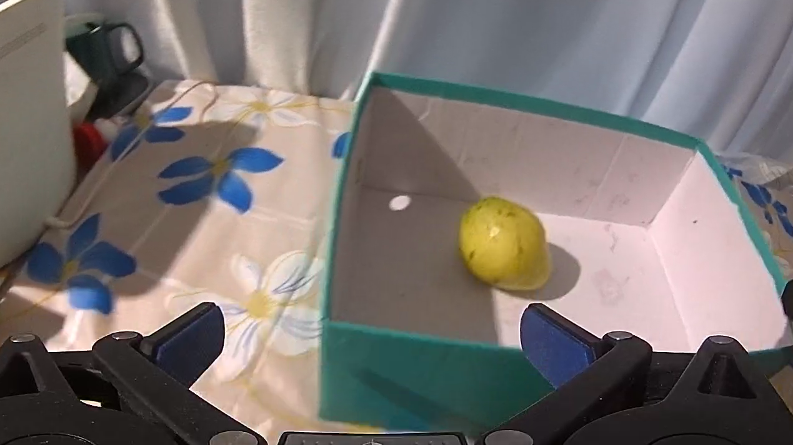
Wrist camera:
Which side of the frame, right or left, would you cut away to lose the yellow-green fruit at (x=502, y=243) while keeping the dark green mug? Answer: right
If this picture were rotated 90 degrees counterclockwise, which of the dark green mug or the yellow-green fruit at (x=502, y=243) would be further left? Answer: the dark green mug
Slicing the image top to bottom at a point between the dark green mug and the yellow-green fruit at (x=502, y=243), would the dark green mug be in the left or right half? Answer: left
